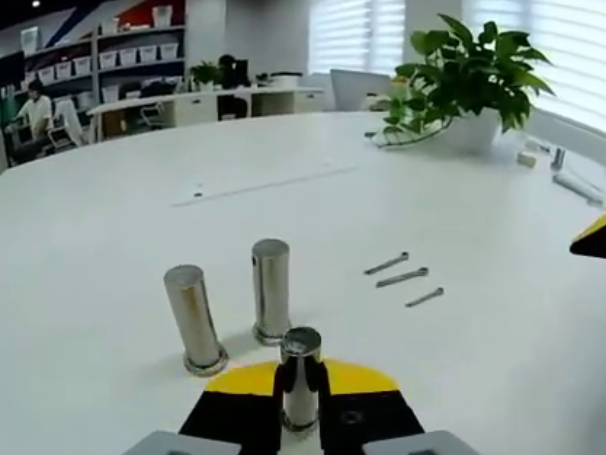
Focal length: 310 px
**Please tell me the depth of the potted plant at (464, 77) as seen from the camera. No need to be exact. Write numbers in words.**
Fifty-eight centimetres.

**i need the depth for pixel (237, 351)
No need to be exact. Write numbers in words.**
Seventeen centimetres.

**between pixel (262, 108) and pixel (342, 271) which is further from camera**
Pixel (262, 108).

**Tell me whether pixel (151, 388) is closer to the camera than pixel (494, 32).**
Yes.

